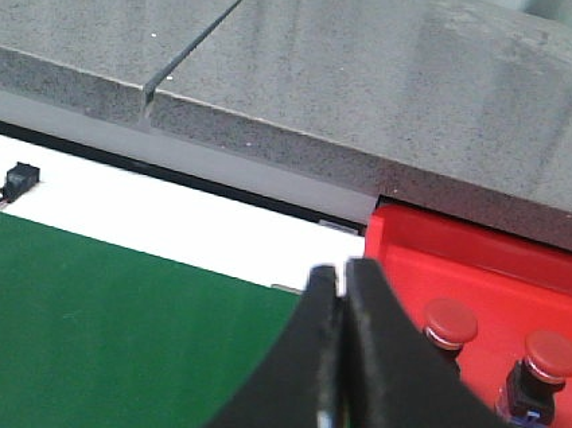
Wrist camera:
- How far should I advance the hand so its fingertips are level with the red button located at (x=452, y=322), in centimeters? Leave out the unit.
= 28.1
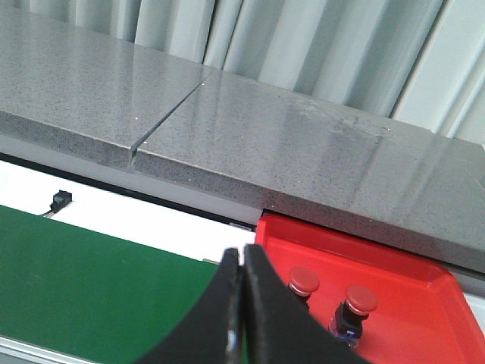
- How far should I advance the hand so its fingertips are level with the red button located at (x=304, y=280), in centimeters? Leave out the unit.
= 26.7
